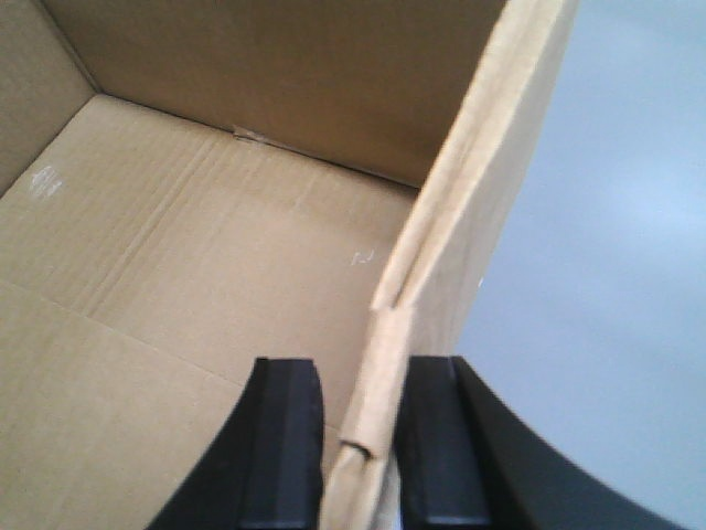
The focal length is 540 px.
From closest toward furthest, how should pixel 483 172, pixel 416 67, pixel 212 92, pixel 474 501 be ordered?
1. pixel 474 501
2. pixel 483 172
3. pixel 416 67
4. pixel 212 92

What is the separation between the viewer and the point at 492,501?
7.4 centimetres

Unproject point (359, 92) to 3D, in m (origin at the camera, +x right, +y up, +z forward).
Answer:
(0.004, 0.081, 0.284)

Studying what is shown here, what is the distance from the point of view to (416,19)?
229 millimetres

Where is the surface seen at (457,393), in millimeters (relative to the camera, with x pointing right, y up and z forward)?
(19, -26, 97)

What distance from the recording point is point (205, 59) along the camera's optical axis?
0.308m

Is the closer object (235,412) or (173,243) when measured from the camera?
(235,412)

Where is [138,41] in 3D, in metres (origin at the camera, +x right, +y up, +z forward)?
(-0.125, 0.120, 0.321)

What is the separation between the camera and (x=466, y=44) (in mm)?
230

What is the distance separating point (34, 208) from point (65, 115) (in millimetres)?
71

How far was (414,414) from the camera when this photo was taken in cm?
9.1

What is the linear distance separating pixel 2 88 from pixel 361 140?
0.219 metres

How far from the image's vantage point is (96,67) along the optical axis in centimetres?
36.5

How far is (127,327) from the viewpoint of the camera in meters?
0.311

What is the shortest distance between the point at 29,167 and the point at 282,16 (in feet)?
0.744

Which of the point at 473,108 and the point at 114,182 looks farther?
the point at 114,182

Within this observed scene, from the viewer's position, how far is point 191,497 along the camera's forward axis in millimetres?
73

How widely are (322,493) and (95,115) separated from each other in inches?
14.68

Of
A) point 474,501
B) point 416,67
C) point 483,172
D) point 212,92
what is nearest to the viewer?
point 474,501

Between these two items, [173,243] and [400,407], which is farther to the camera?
[173,243]

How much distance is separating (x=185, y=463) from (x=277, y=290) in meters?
0.101

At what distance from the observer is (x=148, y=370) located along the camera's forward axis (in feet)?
0.972

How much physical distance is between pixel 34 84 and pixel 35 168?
0.057m
